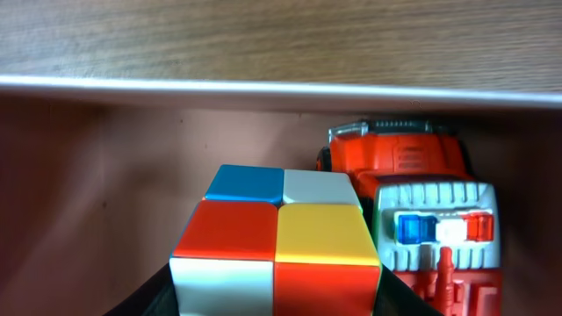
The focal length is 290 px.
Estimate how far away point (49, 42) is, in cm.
15.3
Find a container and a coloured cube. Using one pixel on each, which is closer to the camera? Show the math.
Container: at (116, 145), depth: about 16.3 cm
Coloured cube: at (242, 183), depth: about 9.7 cm
Comparison: 9.7 < 16.3
Answer: coloured cube
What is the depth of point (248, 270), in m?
0.069
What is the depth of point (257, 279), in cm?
6.9
